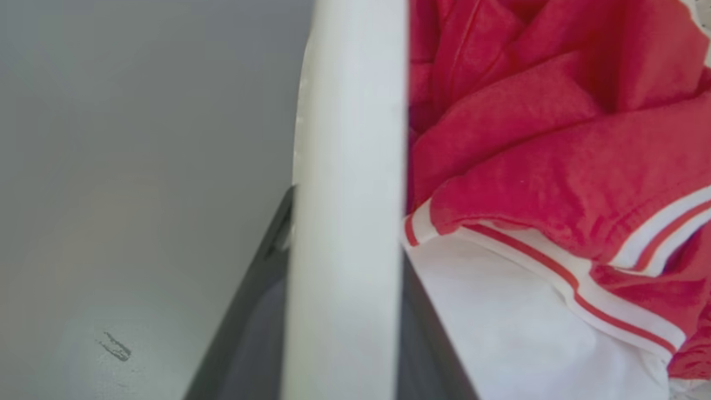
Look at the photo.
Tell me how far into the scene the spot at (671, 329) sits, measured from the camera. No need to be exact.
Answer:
Seen from the camera, the spot at (671, 329) lies at a depth of 18 cm.
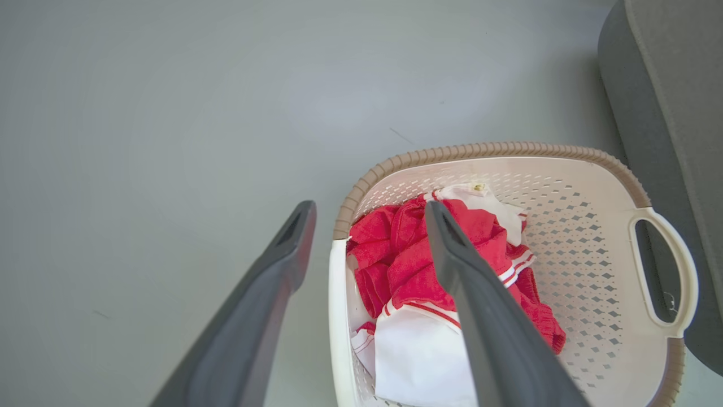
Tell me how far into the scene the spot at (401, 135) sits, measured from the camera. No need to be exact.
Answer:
Seen from the camera, the spot at (401, 135) lies at a depth of 31 cm.
